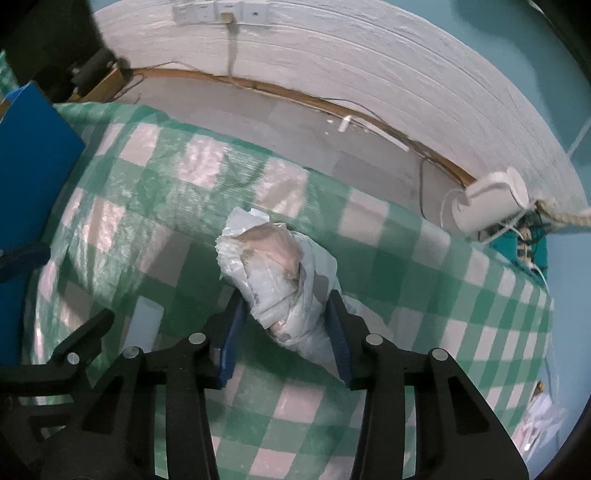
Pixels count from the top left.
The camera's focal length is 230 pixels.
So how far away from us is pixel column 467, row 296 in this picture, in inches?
5.8
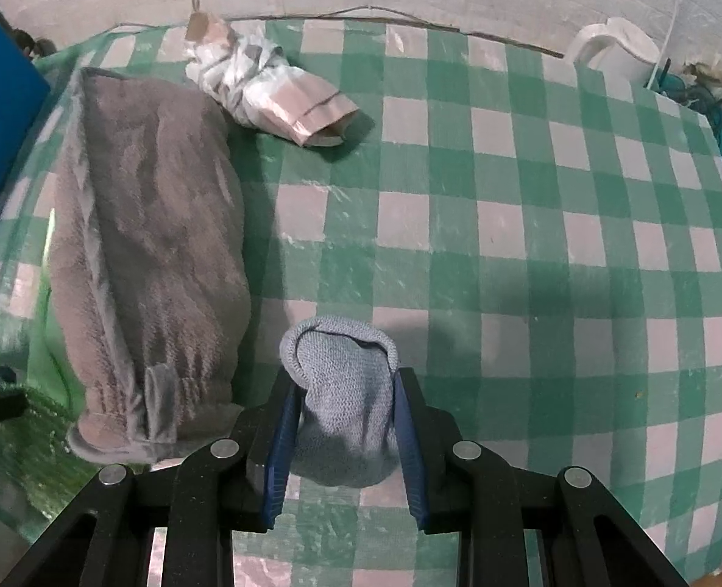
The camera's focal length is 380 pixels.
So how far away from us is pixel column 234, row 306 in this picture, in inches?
6.5
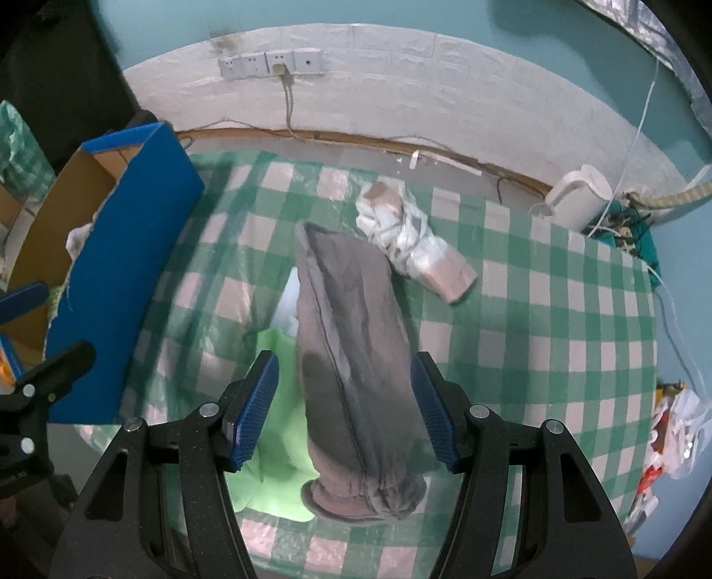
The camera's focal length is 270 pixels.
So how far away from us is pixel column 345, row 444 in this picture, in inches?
5.3
